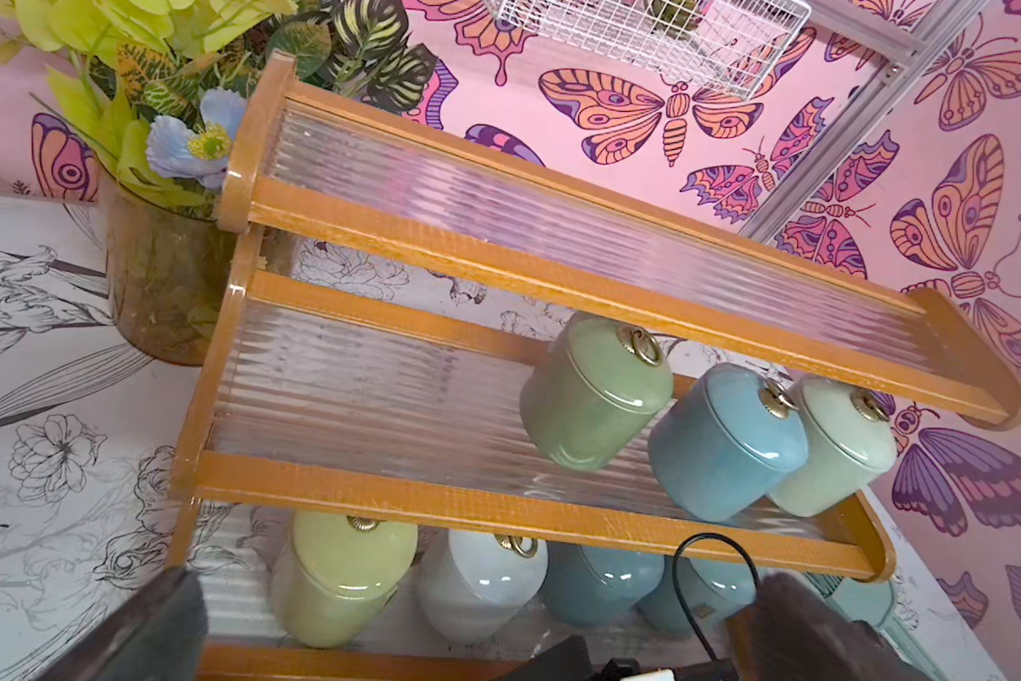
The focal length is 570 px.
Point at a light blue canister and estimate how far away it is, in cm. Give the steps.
Position in the image: (729, 444)
Opposite edges: (664, 488), (786, 393)
Span in pixels = sqrt((786 - 664)^2 + (488 - 393)^2) = 155 px
True span: about 9.8 cm
Distance from the camera = focal length * true span / span in pixels = 570 * 9.8 / 155 = 36.0 cm
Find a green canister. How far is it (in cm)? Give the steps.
Position in the image: (600, 385)
Opposite edges: (550, 348), (637, 434)
Span in pixels = sqrt((637 - 550)^2 + (434 - 348)^2) = 122 px
True span: about 7.1 cm
Distance from the camera = focal length * true span / span in pixels = 570 * 7.1 / 122 = 33.2 cm
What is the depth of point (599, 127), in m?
0.732
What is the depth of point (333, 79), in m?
0.473
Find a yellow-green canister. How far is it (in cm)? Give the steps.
Position in the image: (348, 556)
Opposite edges: (274, 572), (394, 590)
Span in pixels = sqrt((394 - 274)^2 + (590 - 572)^2) = 121 px
True span: about 7.6 cm
Distance from the camera = focal length * true span / span in pixels = 570 * 7.6 / 121 = 35.8 cm
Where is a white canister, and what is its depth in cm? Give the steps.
Position in the image: (482, 574)
Opposite edges: (417, 582), (535, 594)
Span in pixels = sqrt((535 - 417)^2 + (594 - 582)^2) = 119 px
True span: about 8.4 cm
Distance from the camera = focal length * true span / span in pixels = 570 * 8.4 / 119 = 40.2 cm
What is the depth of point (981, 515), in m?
0.691
